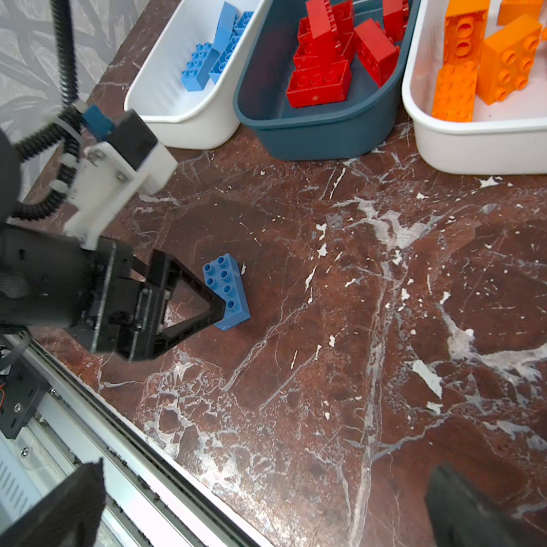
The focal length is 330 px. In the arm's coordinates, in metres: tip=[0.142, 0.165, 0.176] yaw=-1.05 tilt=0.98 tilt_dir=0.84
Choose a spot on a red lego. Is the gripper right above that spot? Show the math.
Red lego: pixel (378, 54)
Where the gripper would land: (358, 463)
Gap right in the image ≈ 0.069 m
Gap up in the image ≈ 0.337 m
Image right, in the arm's axes = (cos(yaw), sin(yaw)) = (cos(-1.05), sin(-1.05)) = (0.498, -0.867)
Image up, in the arm's axes = (-sin(yaw), cos(yaw)) = (0.867, 0.498)
Move = gap right * image right + gap up * image up = 0.069 * (0.498, -0.867) + 0.337 * (0.867, 0.498) = (0.327, 0.108) m
New position = tip + move = (0.142, 0.165) + (0.327, 0.108) = (0.469, 0.273) m
Distance to move = sqrt(0.327^2 + 0.108^2) = 0.344 m
Lined up (within 0.02 m)? 0.344 >= 0.02, so no
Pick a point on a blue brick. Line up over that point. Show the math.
Blue brick: pixel (222, 271)
Where the gripper would land: (358, 463)
Gap right in the image ≈ -0.106 m
Gap up in the image ≈ 0.157 m
Image right, in the arm's axes = (cos(yaw), sin(yaw)) = (cos(-1.05), sin(-1.05)) = (0.498, -0.867)
Image up, in the arm's axes = (-sin(yaw), cos(yaw)) = (0.867, 0.498)
Move = gap right * image right + gap up * image up = -0.106 * (0.498, -0.867) + 0.157 * (0.867, 0.498) = (0.083, 0.170) m
New position = tip + move = (0.142, 0.165) + (0.083, 0.170) = (0.225, 0.335) m
Distance to move = sqrt(0.083^2 + 0.170^2) = 0.189 m
Lined up already (within 0.02 m)? 0.189 >= 0.02, so no
